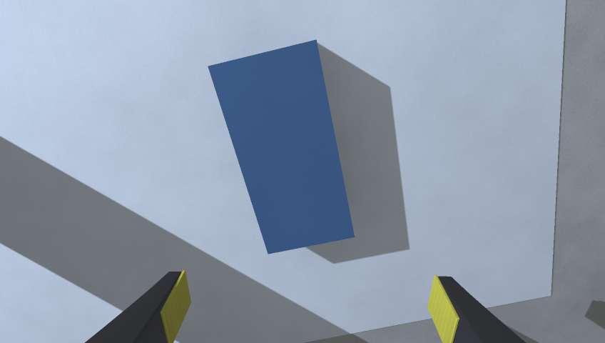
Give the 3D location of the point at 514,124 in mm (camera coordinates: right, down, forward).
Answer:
(106, -24, 159)

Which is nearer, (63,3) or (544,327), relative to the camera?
(63,3)

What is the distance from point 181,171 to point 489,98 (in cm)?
16.0

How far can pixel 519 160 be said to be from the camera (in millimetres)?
166

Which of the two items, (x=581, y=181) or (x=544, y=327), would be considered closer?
(x=581, y=181)

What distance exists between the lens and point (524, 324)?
0.689ft

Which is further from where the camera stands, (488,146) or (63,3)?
(488,146)

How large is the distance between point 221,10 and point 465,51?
0.112 m

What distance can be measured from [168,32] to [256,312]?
0.168m

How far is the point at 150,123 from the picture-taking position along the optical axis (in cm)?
15.8

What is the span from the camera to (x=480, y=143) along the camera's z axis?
163mm

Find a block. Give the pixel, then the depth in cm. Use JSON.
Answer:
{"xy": [285, 145], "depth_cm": 13.7}

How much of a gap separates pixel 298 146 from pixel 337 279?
0.099 meters

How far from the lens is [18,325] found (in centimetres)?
20.6

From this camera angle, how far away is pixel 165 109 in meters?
0.155

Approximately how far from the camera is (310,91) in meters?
0.128

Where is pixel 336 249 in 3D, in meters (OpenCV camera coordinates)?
(0.020, 0.045, 0.186)

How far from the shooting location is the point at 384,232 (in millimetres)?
182
